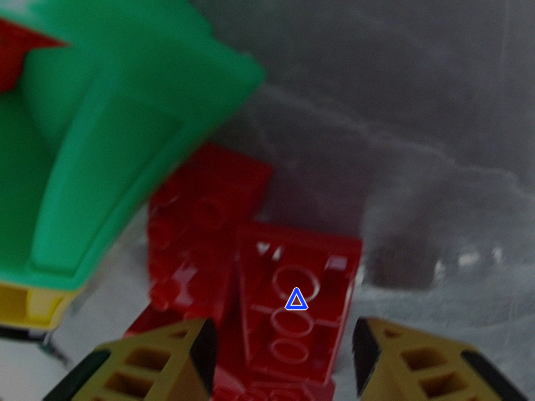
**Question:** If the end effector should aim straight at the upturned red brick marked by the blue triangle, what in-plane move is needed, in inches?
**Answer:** 0.1 right and 0.7 up

